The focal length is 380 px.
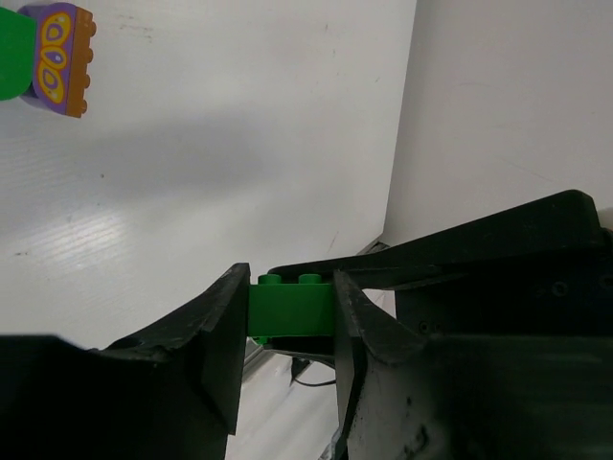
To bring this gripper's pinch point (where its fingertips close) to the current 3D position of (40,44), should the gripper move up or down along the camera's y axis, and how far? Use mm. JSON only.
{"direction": "up", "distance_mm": 123}

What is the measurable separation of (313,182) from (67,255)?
1.121ft

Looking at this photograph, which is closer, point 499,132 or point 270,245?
point 270,245

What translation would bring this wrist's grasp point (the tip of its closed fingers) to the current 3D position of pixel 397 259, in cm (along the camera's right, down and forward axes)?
(4.2, -0.6, 0.1)

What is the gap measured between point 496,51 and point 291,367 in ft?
2.15

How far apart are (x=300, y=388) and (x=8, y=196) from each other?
0.61m

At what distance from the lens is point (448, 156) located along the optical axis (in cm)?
75.4

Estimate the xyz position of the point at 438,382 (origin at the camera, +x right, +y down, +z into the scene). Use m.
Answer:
(0.014, 0.016, 0.040)

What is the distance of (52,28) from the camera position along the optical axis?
0.21 m

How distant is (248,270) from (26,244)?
0.21 m

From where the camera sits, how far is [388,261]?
0.495 ft

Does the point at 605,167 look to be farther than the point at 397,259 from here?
Yes

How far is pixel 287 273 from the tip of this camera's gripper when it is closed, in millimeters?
9

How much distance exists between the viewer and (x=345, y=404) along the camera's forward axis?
0.314 feet

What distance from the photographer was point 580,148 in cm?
61.7

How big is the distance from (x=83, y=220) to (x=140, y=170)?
0.06 m

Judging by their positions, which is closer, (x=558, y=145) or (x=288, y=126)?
(x=288, y=126)

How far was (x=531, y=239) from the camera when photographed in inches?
5.30

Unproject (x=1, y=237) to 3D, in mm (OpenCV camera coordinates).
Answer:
(-203, 2, 247)

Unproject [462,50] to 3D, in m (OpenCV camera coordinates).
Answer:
(0.282, -0.332, 0.675)

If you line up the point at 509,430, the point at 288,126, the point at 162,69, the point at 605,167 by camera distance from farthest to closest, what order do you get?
the point at 605,167
the point at 288,126
the point at 162,69
the point at 509,430

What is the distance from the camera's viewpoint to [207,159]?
1.228ft

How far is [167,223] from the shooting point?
1.167 ft

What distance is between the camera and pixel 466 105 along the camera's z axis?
70.1 centimetres

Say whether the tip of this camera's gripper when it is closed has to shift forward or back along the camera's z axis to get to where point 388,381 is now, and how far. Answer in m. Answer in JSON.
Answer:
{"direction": "back", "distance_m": 0.102}

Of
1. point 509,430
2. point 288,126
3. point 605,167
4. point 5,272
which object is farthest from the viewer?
point 605,167

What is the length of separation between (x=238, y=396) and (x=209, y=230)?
30.2 cm
